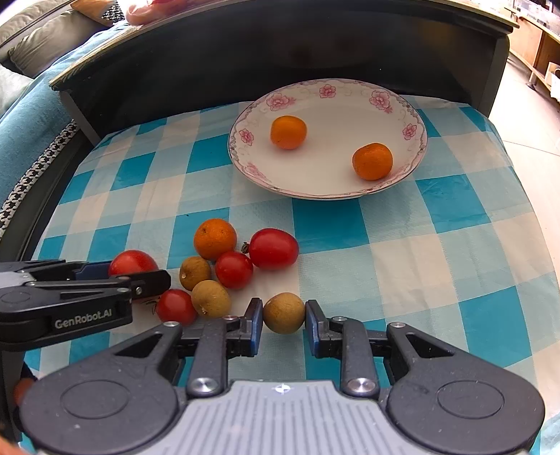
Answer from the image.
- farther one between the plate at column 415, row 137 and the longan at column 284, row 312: the plate
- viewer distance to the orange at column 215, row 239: 19 cm
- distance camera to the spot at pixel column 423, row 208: 20 cm
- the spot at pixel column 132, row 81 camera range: 30 cm
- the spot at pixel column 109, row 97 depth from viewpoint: 31 cm
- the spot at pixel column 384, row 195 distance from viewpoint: 21 cm
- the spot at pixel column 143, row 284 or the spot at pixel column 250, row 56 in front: the spot at pixel column 143, row 284
